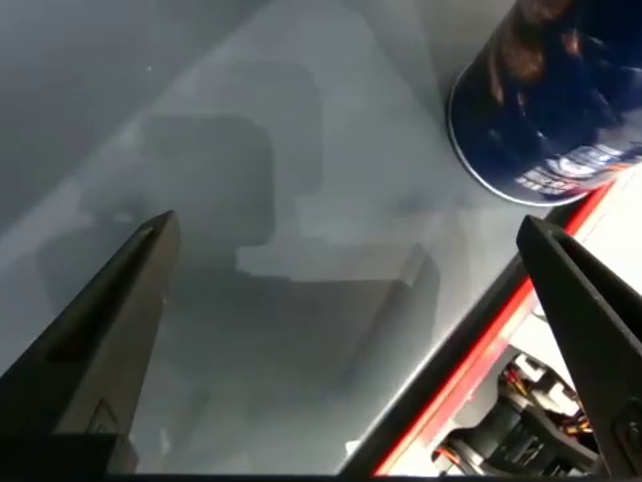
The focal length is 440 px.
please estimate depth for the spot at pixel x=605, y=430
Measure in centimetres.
8.9 centimetres.
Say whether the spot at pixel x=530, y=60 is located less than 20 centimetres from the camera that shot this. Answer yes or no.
Yes.
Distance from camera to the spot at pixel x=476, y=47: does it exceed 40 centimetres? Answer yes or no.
No.
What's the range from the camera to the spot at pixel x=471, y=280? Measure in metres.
0.164 metres.
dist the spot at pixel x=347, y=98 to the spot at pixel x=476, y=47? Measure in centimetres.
6.0 centimetres.
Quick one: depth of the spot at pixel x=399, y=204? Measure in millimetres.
167 millimetres.
